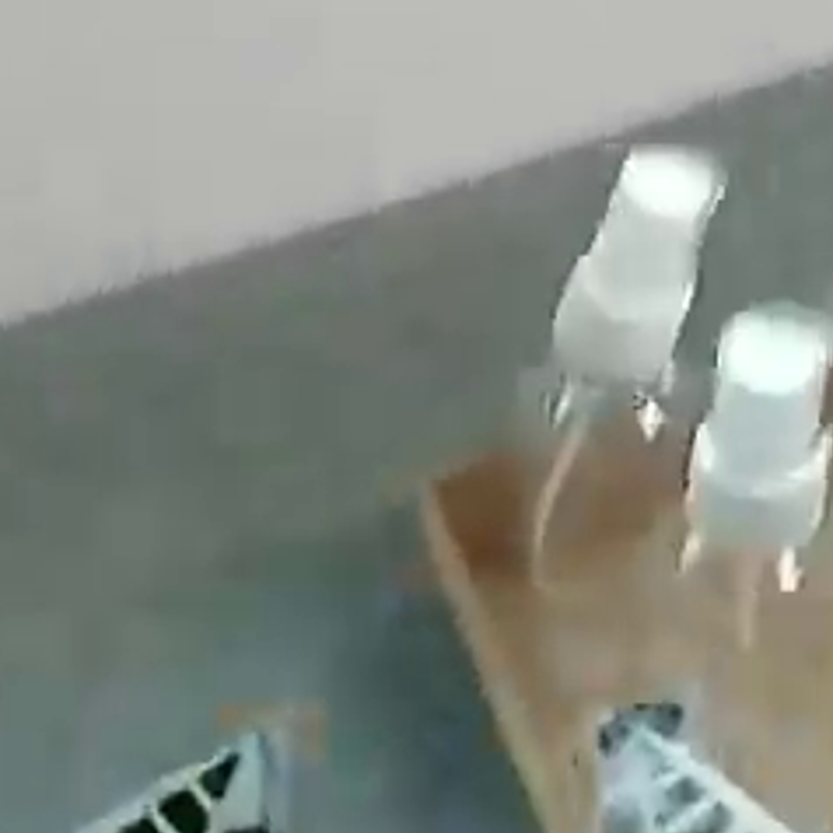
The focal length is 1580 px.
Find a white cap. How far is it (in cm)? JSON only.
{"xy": [624, 299], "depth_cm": 28.5}
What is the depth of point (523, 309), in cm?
47.3
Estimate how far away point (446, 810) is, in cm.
36.5
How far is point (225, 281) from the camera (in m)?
0.51
